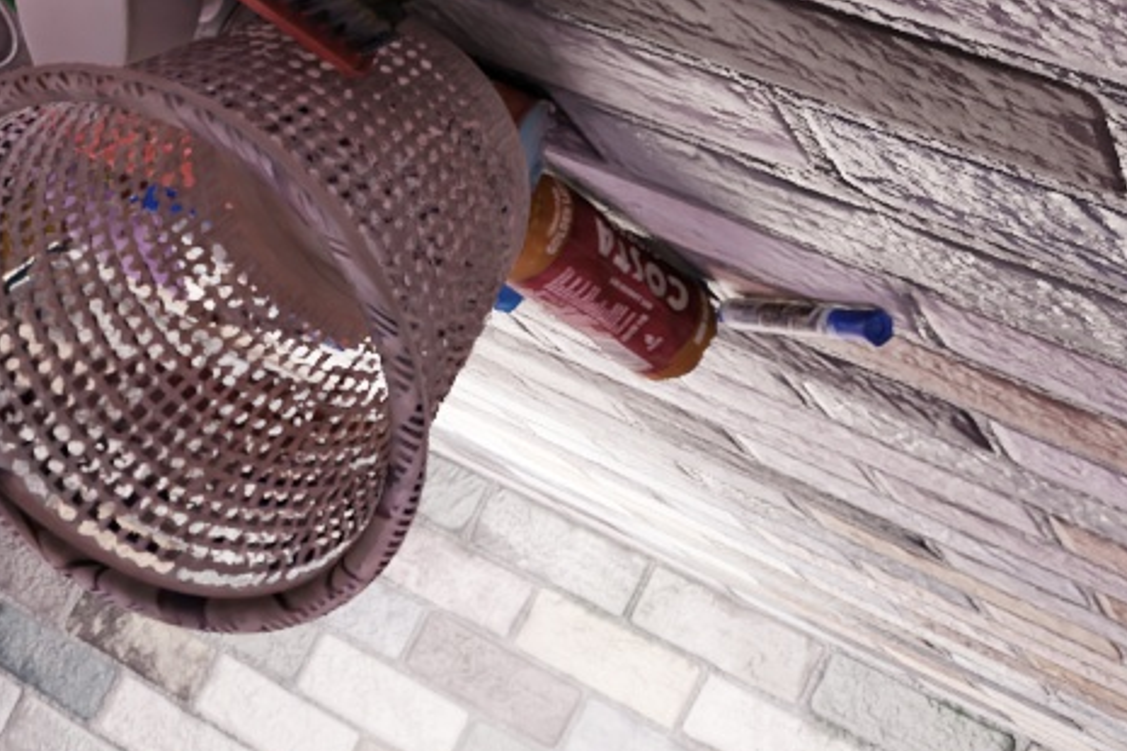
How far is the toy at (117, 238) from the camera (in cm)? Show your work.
Edges: (49, 210), (192, 210)
True size ~ 8.5 cm
Size in the image = 192 - 49 = 143 px
Focal length ~ 2220 px
Distance = focal length * true size / size in the image = 2220 * 8.5 / 143 = 132.0 cm
